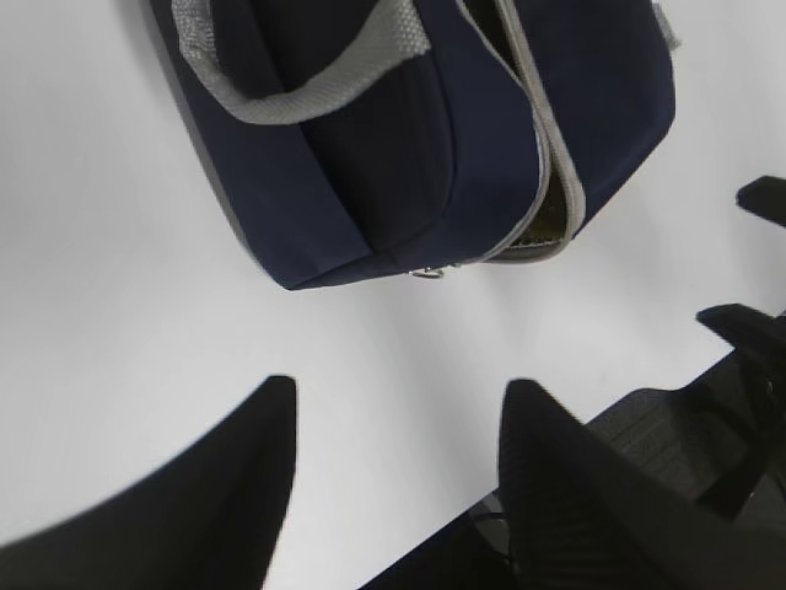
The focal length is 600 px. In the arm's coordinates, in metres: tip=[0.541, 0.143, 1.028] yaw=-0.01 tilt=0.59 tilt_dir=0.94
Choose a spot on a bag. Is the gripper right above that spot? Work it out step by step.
Bag: pixel (370, 161)
Where the gripper would land: (242, 366)
Gap right in the picture ≈ 0.023 m
Gap up in the picture ≈ 0.083 m
Picture right, in the arm's axes = (cos(yaw), sin(yaw)) = (cos(-0.01), sin(-0.01)) = (1.000, -0.010)
Picture up, in the arm's axes = (-sin(yaw), cos(yaw)) = (0.010, 1.000)
Move = gap right · picture right + gap up · picture up = 0.023 · (1.000, -0.010) + 0.083 · (0.010, 1.000) = (0.024, 0.083) m
Goal = tip + move = (0.541, 0.143) + (0.024, 0.083) = (0.565, 0.226) m
Length of the move = √(0.024² + 0.083²) = 0.086 m
Lined up (within 0.02 m)? 0.086 ≥ 0.02, so no
